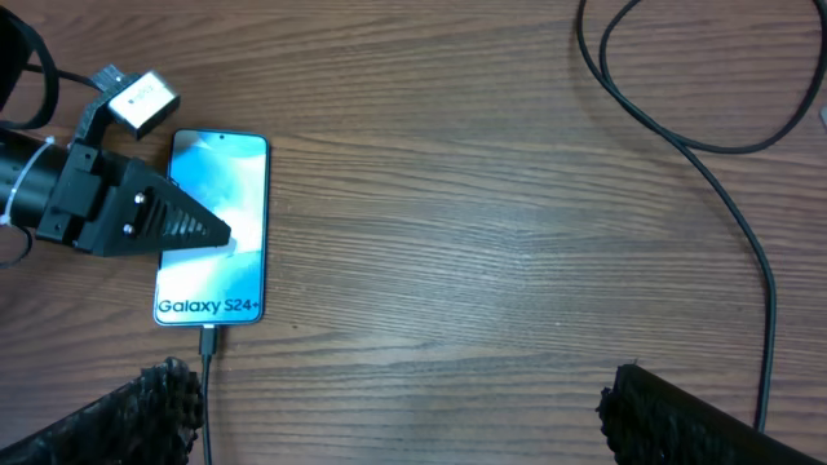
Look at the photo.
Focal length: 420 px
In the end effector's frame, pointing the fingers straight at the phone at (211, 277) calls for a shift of 6.2 in to the left and 3.9 in down.
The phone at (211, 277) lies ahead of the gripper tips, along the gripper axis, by 8.3 in.
